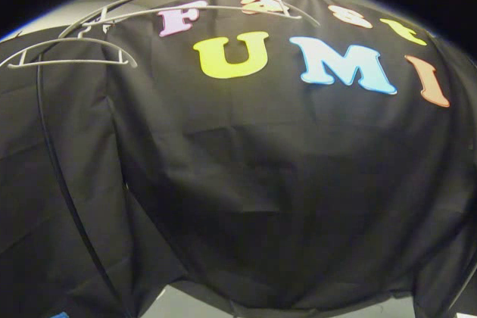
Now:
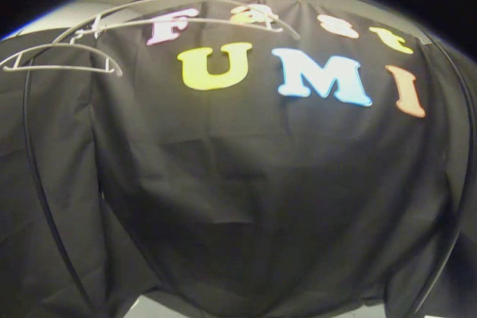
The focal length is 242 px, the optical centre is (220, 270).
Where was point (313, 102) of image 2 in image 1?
[337, 90]
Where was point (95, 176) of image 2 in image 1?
[118, 167]
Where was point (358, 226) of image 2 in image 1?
[387, 217]
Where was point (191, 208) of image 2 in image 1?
[217, 197]
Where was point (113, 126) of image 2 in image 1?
[134, 117]
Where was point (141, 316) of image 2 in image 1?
[168, 307]
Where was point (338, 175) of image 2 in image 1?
[367, 163]
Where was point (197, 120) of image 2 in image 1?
[220, 108]
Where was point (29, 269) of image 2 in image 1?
[53, 261]
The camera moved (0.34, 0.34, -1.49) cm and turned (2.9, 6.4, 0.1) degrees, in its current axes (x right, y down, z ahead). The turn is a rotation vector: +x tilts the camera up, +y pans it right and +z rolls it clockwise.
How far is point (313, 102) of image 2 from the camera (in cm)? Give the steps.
In image 1: (337, 90)
Lens distortion: too large to triangulate
Estimated depth ≈ 55.6 cm
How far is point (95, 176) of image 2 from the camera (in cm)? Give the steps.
In image 1: (118, 167)
Lens distortion: too large to triangulate
Estimated depth ≈ 85.6 cm
